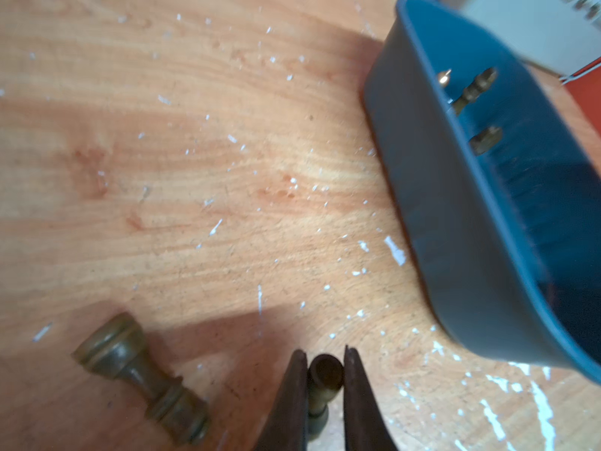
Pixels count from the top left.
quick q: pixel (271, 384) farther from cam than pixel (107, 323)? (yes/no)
yes
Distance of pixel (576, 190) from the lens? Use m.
0.18 m
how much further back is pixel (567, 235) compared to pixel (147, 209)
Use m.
0.07 m
